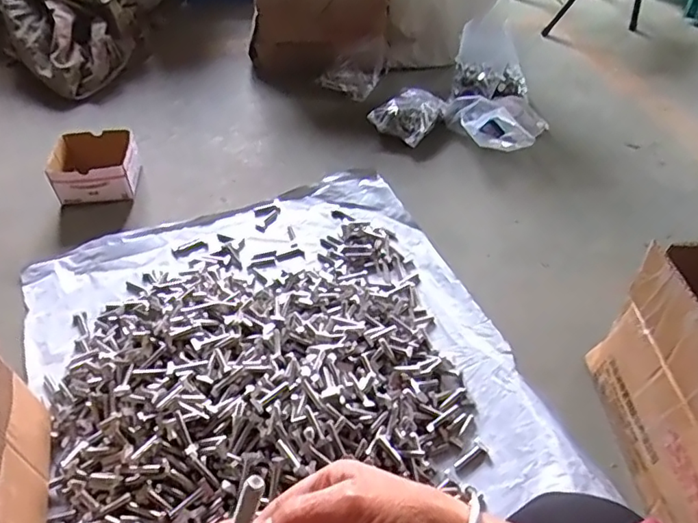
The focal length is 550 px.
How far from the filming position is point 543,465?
2.424 feet

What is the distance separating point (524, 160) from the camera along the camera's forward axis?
1.221 m

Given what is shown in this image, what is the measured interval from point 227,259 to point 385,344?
0.367 meters

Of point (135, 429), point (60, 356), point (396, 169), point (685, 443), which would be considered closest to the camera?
point (685, 443)

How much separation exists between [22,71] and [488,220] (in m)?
1.332

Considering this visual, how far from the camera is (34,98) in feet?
4.729

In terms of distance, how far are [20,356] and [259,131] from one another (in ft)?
2.449

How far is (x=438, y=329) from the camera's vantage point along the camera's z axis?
90.5cm

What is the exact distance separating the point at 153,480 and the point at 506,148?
984mm

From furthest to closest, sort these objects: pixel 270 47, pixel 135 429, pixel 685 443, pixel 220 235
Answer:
pixel 270 47, pixel 220 235, pixel 135 429, pixel 685 443

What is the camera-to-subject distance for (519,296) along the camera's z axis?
100.0 cm

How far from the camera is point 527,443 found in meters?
0.769

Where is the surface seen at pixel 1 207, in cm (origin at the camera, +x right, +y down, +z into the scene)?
(-71.1, -11.0, 112.3)

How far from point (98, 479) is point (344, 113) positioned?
1.002m

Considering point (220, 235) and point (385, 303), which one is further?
point (220, 235)

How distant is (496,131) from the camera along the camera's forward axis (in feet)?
4.114

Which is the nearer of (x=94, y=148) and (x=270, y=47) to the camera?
(x=94, y=148)

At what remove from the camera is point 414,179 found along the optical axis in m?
1.190

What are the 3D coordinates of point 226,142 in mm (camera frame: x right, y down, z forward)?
(-295, -286, 1318)

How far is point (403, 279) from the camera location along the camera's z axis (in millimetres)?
982

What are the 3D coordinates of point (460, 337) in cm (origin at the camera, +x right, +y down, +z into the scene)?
(18.3, 12.5, 89.7)

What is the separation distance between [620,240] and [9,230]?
114.4 cm

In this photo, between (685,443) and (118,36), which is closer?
(685,443)
